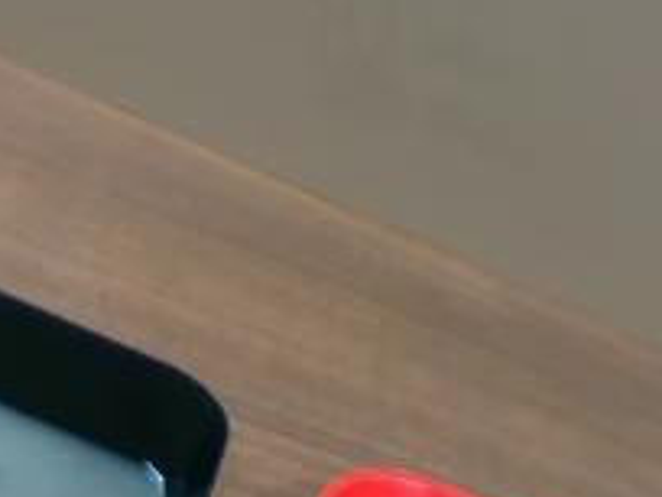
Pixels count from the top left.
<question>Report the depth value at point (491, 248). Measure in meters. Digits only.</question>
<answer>0.627</answer>
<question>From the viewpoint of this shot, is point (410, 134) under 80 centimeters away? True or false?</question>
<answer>True.</answer>
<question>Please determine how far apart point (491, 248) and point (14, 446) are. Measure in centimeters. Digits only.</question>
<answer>35.6</answer>
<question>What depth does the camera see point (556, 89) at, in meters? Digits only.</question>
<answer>0.580</answer>
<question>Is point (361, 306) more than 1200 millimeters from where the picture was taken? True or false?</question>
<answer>False.</answer>
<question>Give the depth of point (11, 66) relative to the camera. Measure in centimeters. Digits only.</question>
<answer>59.3</answer>
